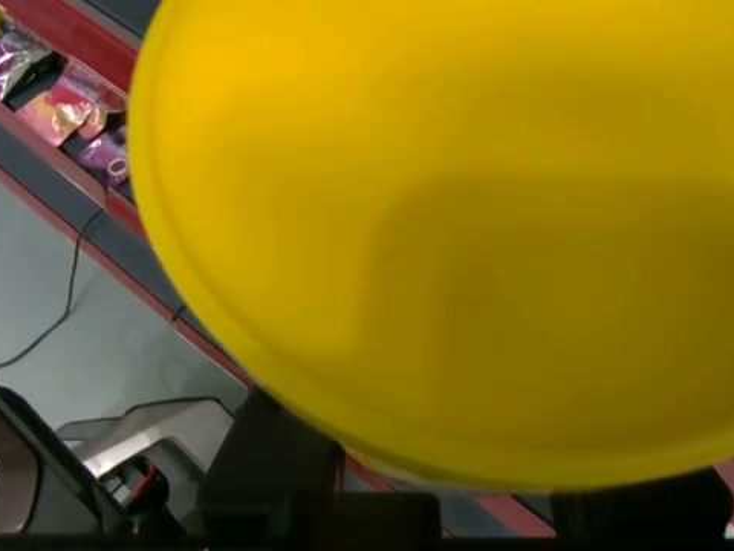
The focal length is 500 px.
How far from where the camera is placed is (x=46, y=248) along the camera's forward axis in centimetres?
122.4

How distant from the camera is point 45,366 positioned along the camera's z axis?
1.170m

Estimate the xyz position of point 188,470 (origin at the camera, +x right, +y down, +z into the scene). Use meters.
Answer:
(-0.321, 0.355, 0.924)

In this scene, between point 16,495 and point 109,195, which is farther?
point 109,195

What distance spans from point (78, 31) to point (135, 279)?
0.877 metres

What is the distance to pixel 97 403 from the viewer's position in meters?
1.143

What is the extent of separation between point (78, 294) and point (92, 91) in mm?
538

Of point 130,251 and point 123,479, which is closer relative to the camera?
point 123,479

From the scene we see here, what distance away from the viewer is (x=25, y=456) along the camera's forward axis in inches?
13.42

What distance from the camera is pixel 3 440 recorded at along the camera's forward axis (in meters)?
0.341

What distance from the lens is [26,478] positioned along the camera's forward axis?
33.6 cm

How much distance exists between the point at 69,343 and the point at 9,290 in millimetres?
191

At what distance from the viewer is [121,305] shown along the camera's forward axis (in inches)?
47.17

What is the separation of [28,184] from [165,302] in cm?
44.9

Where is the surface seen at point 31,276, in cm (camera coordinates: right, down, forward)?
(-78.2, 0.2, 120.8)

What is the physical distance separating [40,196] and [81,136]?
0.509m

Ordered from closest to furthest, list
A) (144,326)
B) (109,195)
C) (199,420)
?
1. (109,195)
2. (199,420)
3. (144,326)

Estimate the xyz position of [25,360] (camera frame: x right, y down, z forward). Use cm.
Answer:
(-77.3, 19.3, 117.3)

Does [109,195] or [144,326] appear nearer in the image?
[109,195]

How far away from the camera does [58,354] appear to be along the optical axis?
1.176 m

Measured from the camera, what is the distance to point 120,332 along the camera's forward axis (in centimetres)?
118.3

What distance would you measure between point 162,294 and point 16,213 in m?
0.444

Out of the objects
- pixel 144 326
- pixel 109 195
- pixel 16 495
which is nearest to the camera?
pixel 16 495
